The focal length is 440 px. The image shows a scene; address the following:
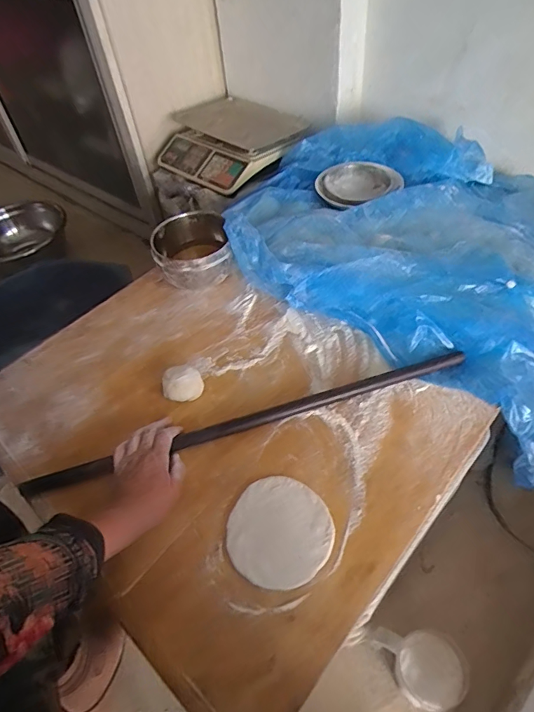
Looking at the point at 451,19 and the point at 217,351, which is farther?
the point at 451,19

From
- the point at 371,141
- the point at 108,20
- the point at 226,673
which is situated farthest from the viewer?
the point at 371,141

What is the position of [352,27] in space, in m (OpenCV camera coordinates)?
(0.194, -0.748, 1.011)

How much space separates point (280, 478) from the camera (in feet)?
1.974

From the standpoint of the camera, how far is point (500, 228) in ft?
2.841

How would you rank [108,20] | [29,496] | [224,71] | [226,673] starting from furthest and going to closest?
[224,71], [108,20], [29,496], [226,673]

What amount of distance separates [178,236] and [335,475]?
58.3 cm

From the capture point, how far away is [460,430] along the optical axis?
0.626 metres

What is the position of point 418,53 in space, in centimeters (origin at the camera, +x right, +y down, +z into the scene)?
(34.3, -68.4, 100.3)

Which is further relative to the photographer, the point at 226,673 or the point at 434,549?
the point at 434,549

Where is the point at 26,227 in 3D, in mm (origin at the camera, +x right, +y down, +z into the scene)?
(-931, -499, 1720)

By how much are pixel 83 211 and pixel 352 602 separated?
1910 millimetres

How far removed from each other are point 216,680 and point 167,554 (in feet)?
0.488

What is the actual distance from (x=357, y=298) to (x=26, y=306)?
0.876 m

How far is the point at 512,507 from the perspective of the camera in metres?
0.851

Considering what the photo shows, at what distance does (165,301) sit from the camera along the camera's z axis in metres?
0.865

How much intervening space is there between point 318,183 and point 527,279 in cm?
50.2

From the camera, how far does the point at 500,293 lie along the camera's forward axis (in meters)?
0.735

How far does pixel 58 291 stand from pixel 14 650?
0.959 metres

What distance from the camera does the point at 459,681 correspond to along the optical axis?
2.093 feet

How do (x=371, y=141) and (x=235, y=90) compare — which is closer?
(x=371, y=141)

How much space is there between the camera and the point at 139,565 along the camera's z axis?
1.823 ft

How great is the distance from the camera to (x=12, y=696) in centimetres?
44.2
